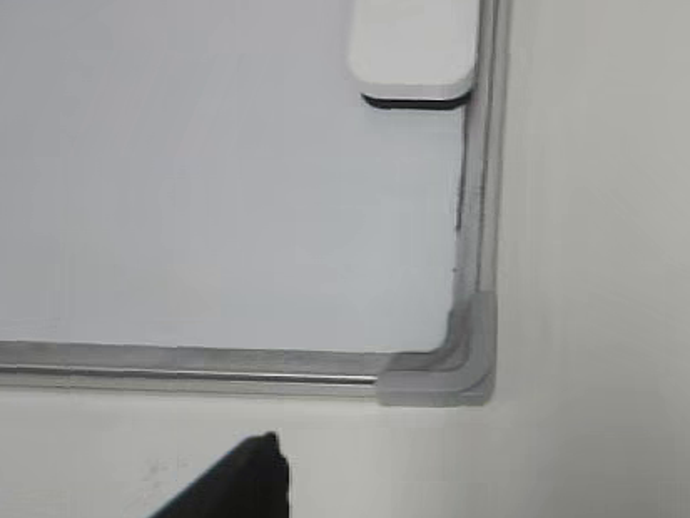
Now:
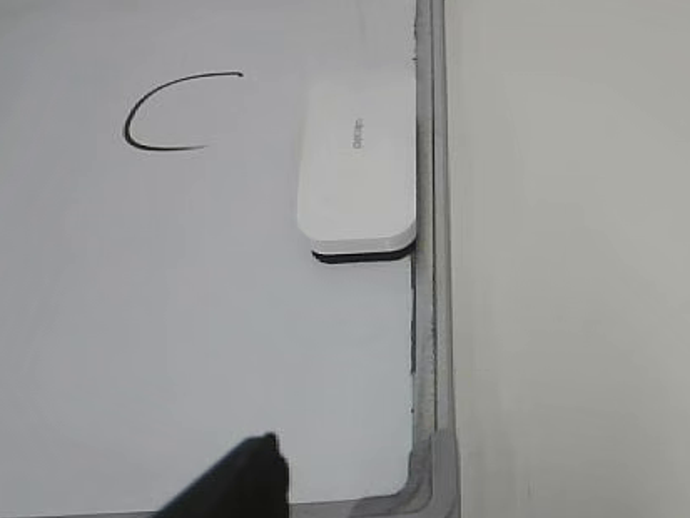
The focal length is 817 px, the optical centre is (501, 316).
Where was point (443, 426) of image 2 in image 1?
[485, 289]
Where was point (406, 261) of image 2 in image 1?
[459, 112]
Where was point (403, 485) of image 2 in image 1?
[440, 343]
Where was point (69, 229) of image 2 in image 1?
[115, 51]
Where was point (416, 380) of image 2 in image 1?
[461, 237]
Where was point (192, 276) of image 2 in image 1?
[239, 111]
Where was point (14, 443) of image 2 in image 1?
[61, 267]
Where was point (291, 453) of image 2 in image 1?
[331, 302]
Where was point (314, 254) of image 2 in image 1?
[364, 97]
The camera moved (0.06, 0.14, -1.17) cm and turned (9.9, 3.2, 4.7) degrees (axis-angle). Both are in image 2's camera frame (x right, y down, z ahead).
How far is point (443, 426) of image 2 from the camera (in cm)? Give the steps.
In image 1: (485, 289)
Lens distortion: small
Corrected for the turn = (485, 289) rotated by (-9.9, -3.2, -4.7) degrees = (442, 434)
Disparity in y = 434 − 426 = 8 px, too small to triangulate
Depth by eye ≈ 35.7 cm
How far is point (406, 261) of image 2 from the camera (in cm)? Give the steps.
In image 1: (459, 112)
Lens distortion: small
Corrected for the turn = (459, 112) rotated by (-9.9, -3.2, -4.7) degrees = (404, 262)
Disparity in x = 404 − 406 = -2 px, too small to triangulate
Depth by eye ≈ 41.7 cm
